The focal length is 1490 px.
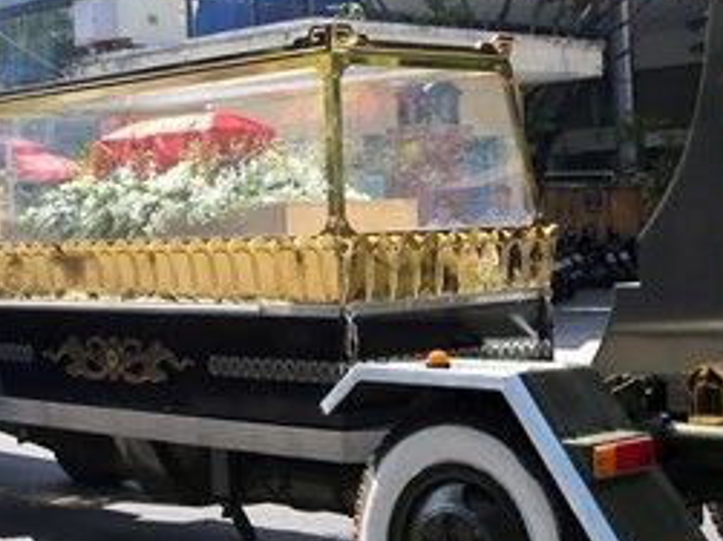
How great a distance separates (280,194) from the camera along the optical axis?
616cm

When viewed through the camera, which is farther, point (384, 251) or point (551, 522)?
point (384, 251)

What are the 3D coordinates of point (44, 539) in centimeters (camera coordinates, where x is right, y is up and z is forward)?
(-163, -139, 763)

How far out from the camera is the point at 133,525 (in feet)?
26.2

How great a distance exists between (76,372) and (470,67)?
2285 mm

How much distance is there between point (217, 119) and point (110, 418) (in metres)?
1.42

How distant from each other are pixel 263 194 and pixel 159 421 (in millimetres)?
1078

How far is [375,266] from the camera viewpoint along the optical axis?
585 centimetres

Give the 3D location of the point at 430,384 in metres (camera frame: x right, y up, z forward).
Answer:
(0.22, -0.38, 5.06)

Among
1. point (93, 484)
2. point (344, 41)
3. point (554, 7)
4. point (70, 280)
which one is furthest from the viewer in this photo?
point (554, 7)

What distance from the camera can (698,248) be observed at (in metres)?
5.61

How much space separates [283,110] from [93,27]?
2155 centimetres

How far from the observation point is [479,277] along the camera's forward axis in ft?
21.1

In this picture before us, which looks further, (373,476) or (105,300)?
(105,300)

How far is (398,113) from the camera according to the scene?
6435mm

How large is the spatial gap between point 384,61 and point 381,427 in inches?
60.3

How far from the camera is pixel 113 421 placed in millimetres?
6606

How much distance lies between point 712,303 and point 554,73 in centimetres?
1585

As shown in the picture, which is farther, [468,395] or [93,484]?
[93,484]

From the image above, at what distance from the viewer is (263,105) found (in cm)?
629

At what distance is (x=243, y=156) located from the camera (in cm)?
641

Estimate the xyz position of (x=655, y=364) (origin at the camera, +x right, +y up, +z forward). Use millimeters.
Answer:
(1078, -341, 5754)

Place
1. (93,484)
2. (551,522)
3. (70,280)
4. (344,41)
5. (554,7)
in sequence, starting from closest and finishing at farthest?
1. (551,522)
2. (344,41)
3. (70,280)
4. (93,484)
5. (554,7)
